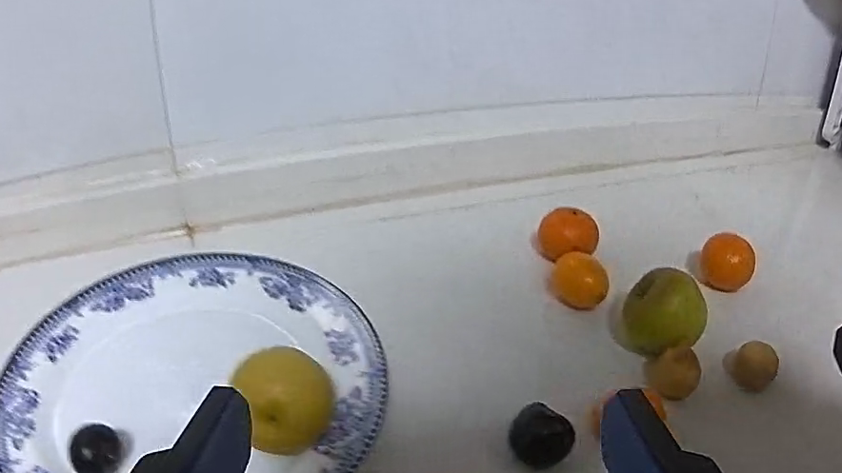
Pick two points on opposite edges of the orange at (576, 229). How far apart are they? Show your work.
Physical size ≈ 4.2 cm
Endpoints: (537, 237), (598, 226)
Apparent size = sqrt((598 - 537)^2 + (237 - 226)^2) = 62 px
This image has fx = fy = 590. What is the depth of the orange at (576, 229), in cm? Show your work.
Distance = focal length * physical size / apparent size = 590 * 4.2 / 62 = 40.0 cm
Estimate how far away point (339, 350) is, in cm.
30.4
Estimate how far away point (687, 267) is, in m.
0.390
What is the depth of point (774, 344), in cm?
32.1
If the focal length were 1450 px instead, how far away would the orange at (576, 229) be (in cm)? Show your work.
Distance = focal length * physical size / apparent size = 1450 * 4.2 / 62 = 98.2 cm
